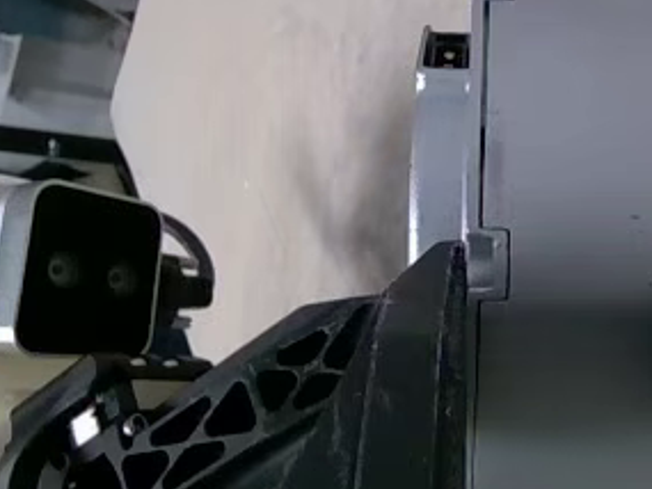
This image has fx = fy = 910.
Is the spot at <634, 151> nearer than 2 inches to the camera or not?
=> No
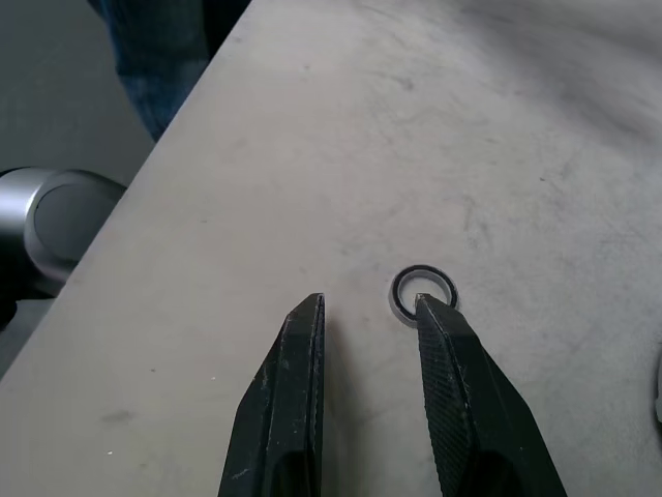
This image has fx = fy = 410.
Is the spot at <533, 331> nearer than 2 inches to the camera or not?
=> No
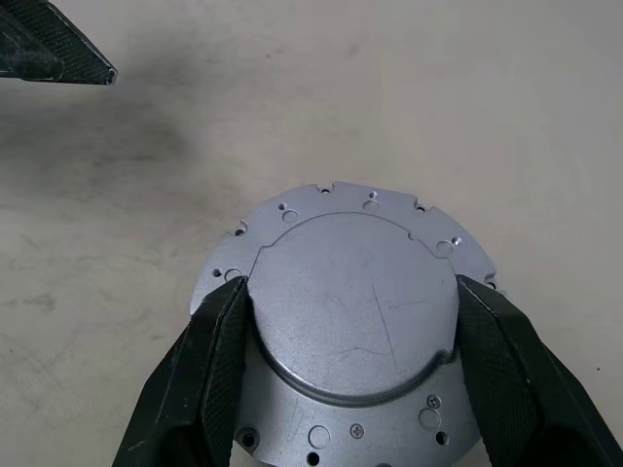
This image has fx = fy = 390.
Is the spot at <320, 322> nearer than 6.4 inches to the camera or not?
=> Yes
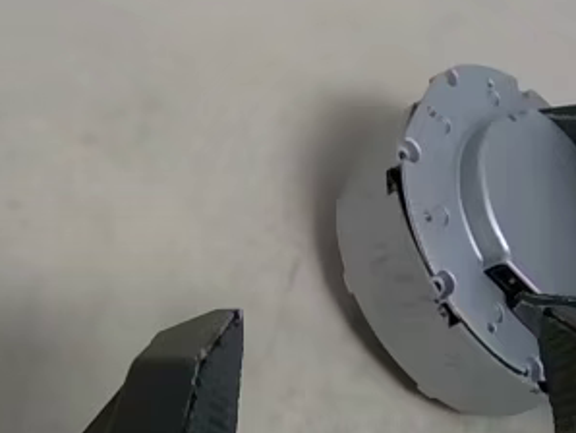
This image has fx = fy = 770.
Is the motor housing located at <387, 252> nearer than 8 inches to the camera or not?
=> Yes
